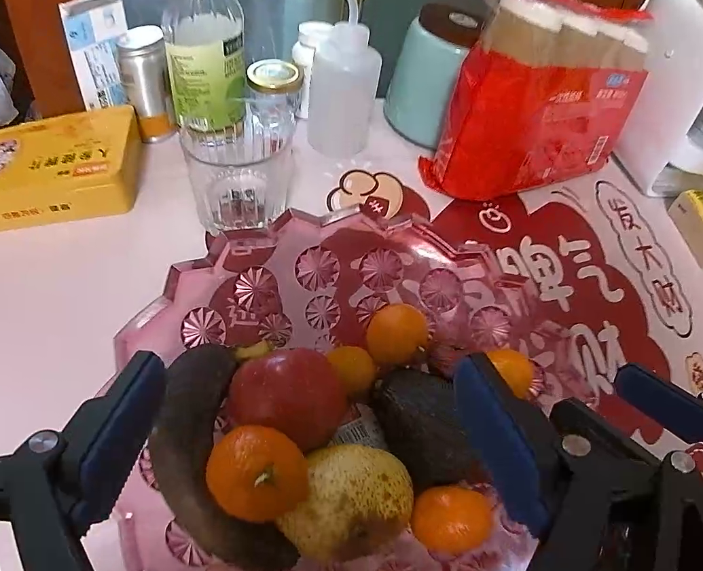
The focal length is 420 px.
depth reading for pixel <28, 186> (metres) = 0.263
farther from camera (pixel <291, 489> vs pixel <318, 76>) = pixel <318, 76>
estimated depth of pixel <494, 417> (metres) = 0.095
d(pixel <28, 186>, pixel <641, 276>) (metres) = 0.604
